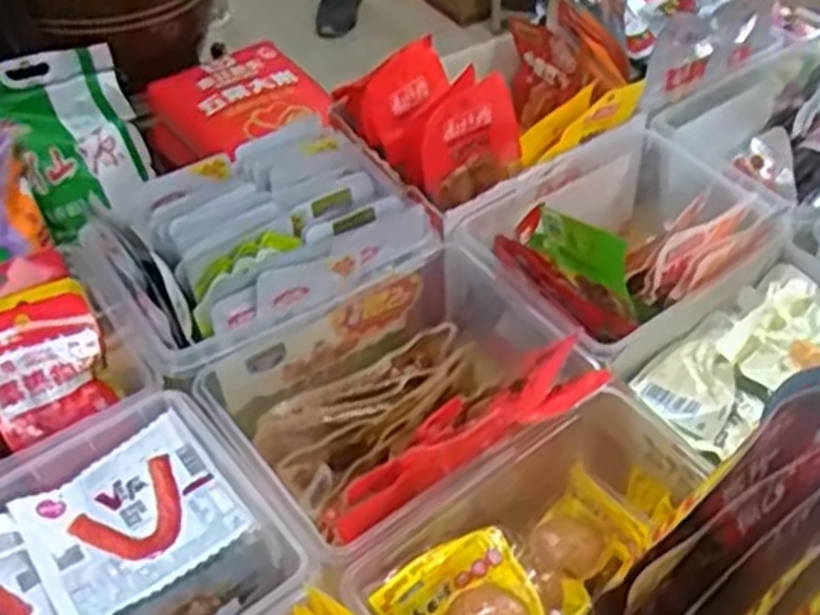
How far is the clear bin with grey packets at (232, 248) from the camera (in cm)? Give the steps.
Opposite edges: (105, 304), (388, 179)
Real size ~ 21.5 cm
Size in pixels = sqrt((388 - 105)**2 + (304 - 179)**2) = 309 px
Focal length ~ 900 px
Depth = focal length * real size / size in pixels = 900 * 21.5 / 309 = 62.6 cm
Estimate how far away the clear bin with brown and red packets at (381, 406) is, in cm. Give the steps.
Opposite edges: (304, 514), (573, 335)
Real size ~ 20.2 cm
Size in pixels = sqrt((573 - 304)**2 + (514 - 335)**2) = 323 px
Depth = focal length * real size / size in pixels = 900 * 20.2 / 323 = 56.3 cm
